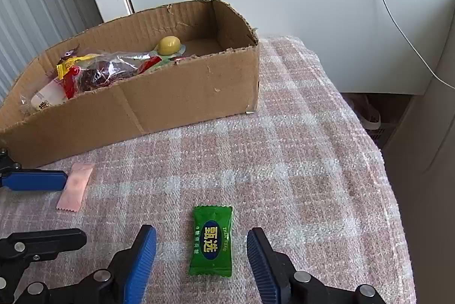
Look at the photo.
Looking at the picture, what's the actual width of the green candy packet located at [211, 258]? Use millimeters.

About 21 mm.

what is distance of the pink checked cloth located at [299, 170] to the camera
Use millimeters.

Depth: 152 mm.

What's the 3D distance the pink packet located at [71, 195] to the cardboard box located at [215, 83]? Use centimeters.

Straight line: 14.3 cm.

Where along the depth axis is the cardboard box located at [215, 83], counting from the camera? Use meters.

0.156 m, roughly.

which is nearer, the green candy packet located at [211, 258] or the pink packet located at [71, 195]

That would be the green candy packet.

